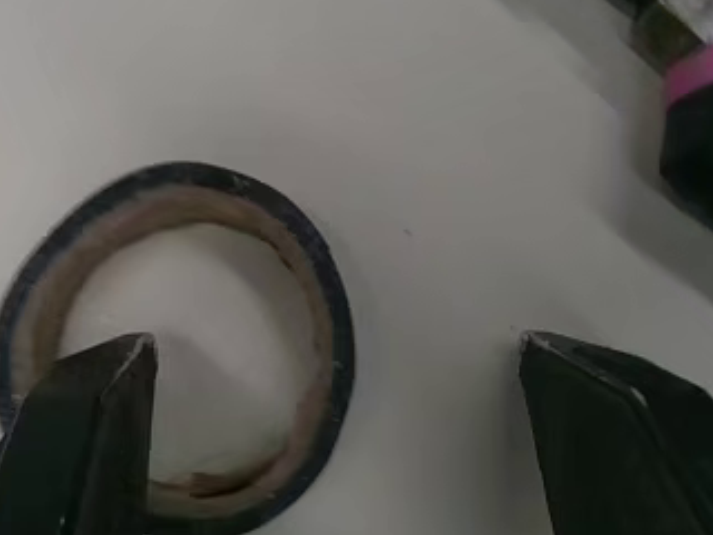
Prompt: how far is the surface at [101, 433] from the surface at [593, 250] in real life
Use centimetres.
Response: 6.3 cm

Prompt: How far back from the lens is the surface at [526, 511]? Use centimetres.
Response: 10.3 cm

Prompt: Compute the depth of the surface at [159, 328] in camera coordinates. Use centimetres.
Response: 10.6 cm

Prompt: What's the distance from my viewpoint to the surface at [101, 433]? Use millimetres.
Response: 75 mm

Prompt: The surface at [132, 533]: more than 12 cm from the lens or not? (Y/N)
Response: N

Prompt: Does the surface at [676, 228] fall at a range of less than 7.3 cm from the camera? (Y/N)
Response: N

